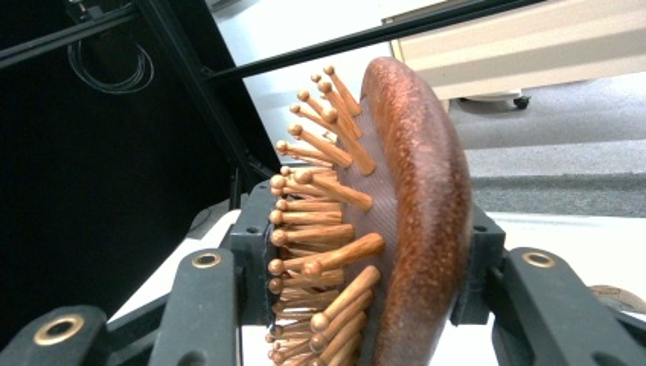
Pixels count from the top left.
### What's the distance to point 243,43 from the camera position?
It's 1.465 m away.

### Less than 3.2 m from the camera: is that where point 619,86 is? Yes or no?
Yes

